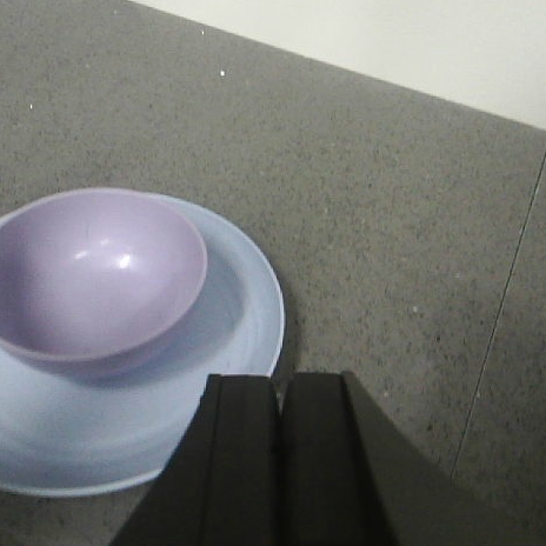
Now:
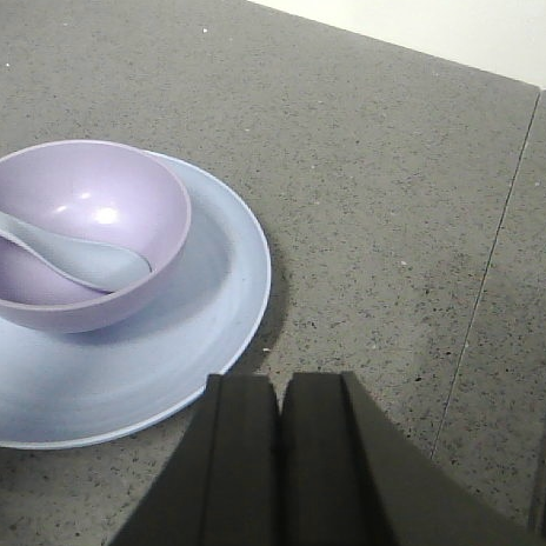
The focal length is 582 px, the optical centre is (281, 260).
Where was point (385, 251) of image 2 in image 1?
[397, 296]
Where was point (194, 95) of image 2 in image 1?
[211, 138]
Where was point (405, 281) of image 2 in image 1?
[416, 328]
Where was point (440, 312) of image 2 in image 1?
[452, 360]
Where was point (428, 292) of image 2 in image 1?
[440, 339]
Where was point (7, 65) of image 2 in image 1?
[31, 106]
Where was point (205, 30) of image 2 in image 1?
[222, 72]
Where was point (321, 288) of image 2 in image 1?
[334, 334]
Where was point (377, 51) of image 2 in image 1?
[389, 94]
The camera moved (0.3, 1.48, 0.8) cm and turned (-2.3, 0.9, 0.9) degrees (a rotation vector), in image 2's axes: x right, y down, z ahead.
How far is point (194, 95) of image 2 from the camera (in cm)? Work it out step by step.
Same point in image 1: (211, 138)
Lens distortion: small
Without the rotation = (211, 138) rotated by (2.3, -0.9, -0.9) degrees = (199, 114)
Disparity in y = 114 - 95 = 19 px
Pixels from centre = 114 - 260 = -146 px
Depth = (focal length * move down - pixels from centre * move ahead) / disparity = (582 * 1.48 - (-146) * 0.8) / 19 = (861.36 - (-116.8)) / 19 = 978.16 / 19 = 51.5 cm
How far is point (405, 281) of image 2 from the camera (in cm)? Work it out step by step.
Same point in image 1: (416, 328)
Lens distortion: small
Without the rotation = (416, 328) rotated by (2.3, -0.9, -0.9) degrees = (407, 302)
Disparity in y = 302 - 281 = 21 px
Pixels from centre = 302 - 260 = 42 px
Depth = (focal length * move down - pixels from centre * move ahead) / disparity = (582 * 1.48 - 42 * 0.8) / 21 = (861.36 - 33.6) / 21 = 827.76 / 21 = 39.4 cm
